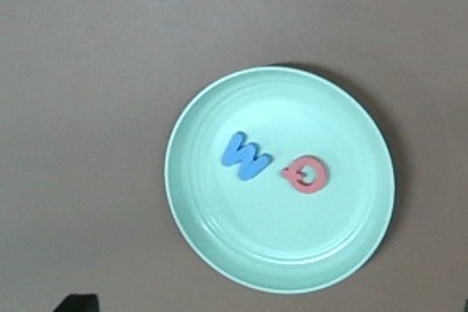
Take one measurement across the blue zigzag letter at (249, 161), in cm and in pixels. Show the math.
True span: about 3.6 cm
Opposite edges: (229, 145), (261, 171)
Span in the image = sqrt((261 - 229)^2 + (171 - 145)^2) = 41 px
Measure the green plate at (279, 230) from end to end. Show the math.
True span: about 19.9 cm
Opposite edges: (166, 179), (393, 179)
Span in the image = 393 - 166 = 227 px
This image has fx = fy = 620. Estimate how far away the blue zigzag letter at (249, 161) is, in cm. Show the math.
Depth = focal length * true span / span in the image = 620 * 3.6 / 41 = 54.4 cm
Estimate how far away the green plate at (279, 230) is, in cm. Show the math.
Depth = focal length * true span / span in the image = 620 * 19.9 / 227 = 54.4 cm
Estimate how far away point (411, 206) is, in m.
0.533
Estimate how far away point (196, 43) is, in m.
0.542
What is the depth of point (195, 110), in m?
0.531
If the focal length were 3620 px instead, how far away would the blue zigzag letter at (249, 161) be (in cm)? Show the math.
Depth = focal length * true span / span in the image = 3620 * 3.6 / 41 = 317.9 cm
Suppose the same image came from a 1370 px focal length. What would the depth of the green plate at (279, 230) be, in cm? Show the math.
Depth = focal length * true span / span in the image = 1370 * 19.9 / 227 = 120.1 cm
